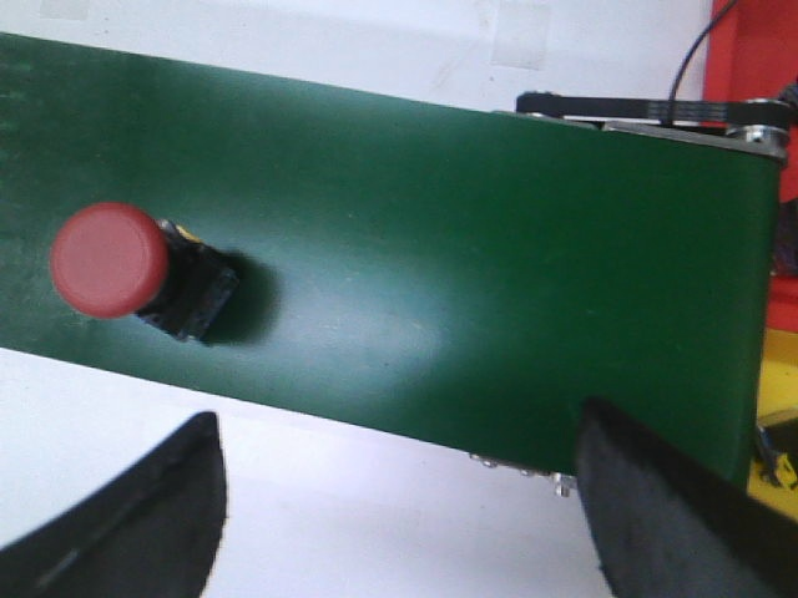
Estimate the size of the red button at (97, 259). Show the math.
Real size ≈ 3.6 cm
Edge pixels: (50, 259), (167, 259)
Size in the image = 167 - 50 = 117 px
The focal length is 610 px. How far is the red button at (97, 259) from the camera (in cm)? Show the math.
Distance = focal length * real size / size in the image = 610 * 3.6 / 117 = 18.8 cm
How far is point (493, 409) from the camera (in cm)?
25.7
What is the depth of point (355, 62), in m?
0.36
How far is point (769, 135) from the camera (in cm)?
26.8
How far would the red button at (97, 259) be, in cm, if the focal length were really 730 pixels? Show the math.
Distance = focal length * real size / size in the image = 730 * 3.6 / 117 = 22.5 cm
